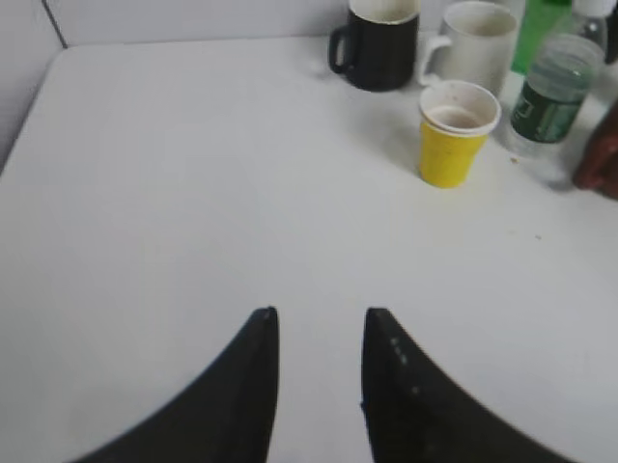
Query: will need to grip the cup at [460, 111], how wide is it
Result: about 5.8 cm
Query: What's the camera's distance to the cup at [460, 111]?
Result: about 47.3 cm
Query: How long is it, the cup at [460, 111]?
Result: about 9.9 cm
